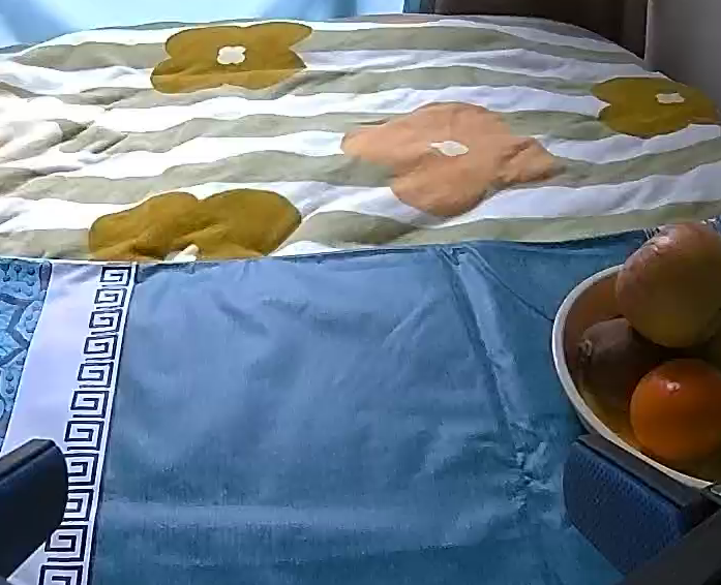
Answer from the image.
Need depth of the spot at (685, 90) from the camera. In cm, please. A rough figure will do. 122
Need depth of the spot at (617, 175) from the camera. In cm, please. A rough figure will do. 103
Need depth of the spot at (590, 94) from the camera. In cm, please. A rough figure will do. 122
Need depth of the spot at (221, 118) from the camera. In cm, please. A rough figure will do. 114
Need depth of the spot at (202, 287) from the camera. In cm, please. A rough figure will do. 53
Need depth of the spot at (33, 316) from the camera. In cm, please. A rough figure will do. 50
